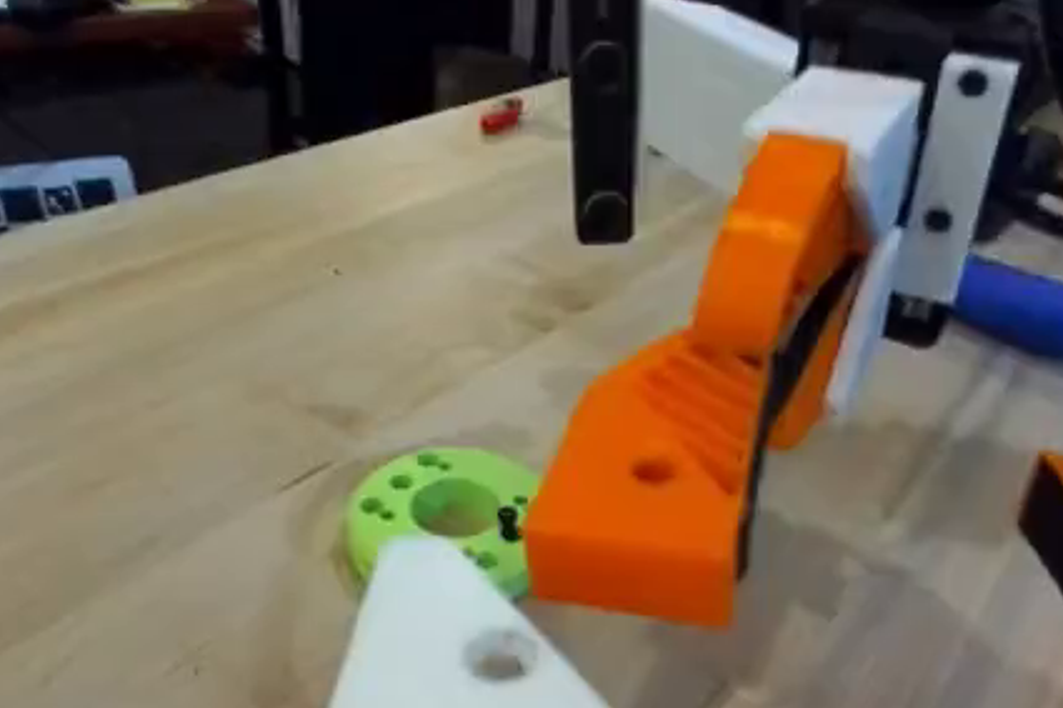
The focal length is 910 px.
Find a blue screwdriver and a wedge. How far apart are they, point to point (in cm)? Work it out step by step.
Blue screwdriver: at (1031, 303), depth ≈ 58.8 cm
Wedge: at (656, 476), depth ≈ 17.2 cm
Offset in the image plane ≈ 27.9 cm
Depth offset = 58.8 − 17.2 = 41.6 cm
Straight-line distance = √(offset in the image plane² + depth offset²) = √(27.9² + 41.6²) = 50.1 cm
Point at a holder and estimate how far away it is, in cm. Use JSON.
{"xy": [391, 511], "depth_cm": 38.2}
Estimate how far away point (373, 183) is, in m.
0.696
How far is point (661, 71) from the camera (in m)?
0.336
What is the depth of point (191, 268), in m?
0.562
